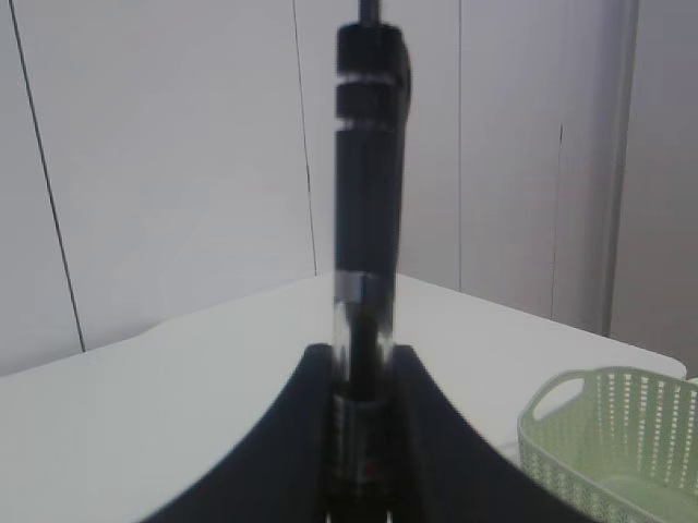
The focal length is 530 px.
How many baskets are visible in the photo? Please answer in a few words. One basket
Point (240, 149) is how far from the camera (cm)? 84.6 centimeters
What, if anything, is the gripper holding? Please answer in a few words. A slim, dark, pen-like object
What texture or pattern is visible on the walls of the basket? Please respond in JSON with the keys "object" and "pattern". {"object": "basket", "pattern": "rows of small slotted openings"}
